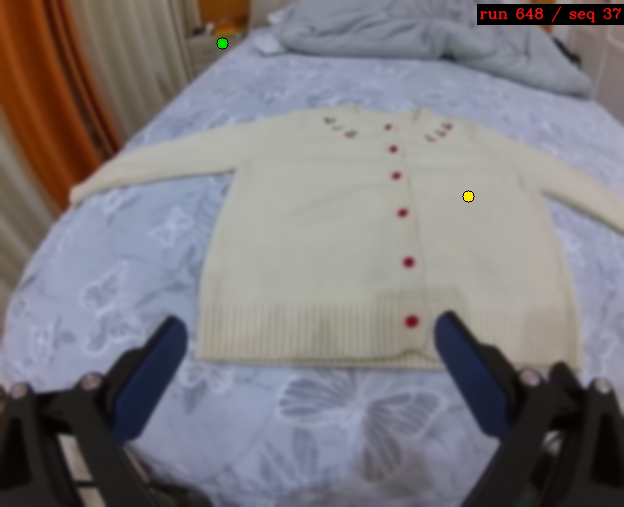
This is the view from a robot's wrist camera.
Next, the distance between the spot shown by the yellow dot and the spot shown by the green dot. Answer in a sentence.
A string stretched from the spot shown by the yellow dot to the spot shown by the green dot would measure 1.847 meters.
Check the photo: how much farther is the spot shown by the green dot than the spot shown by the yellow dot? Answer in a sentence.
From the camera, the spot shown by the green dot is more distant than the spot shown by the yellow dot by 1.105 meters.
